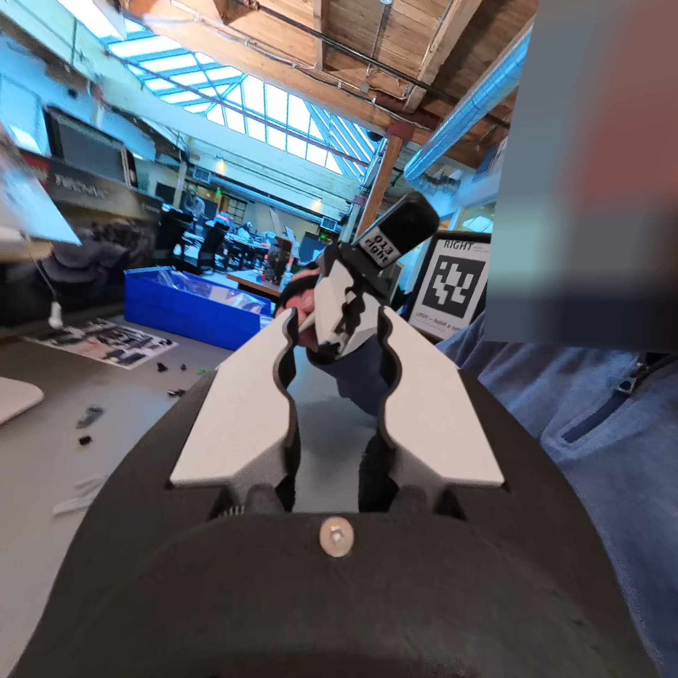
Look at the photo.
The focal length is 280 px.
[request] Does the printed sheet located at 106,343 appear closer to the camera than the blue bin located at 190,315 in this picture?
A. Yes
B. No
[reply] A.
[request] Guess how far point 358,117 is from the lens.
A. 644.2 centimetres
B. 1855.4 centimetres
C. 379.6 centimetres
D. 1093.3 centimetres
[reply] C.
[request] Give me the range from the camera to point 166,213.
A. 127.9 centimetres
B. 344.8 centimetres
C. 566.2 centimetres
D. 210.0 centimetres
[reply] D.
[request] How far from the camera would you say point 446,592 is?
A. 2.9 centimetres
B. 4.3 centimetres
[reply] B.
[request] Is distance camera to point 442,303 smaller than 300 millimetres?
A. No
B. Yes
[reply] A.
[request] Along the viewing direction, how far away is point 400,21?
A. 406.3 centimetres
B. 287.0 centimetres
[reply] B.
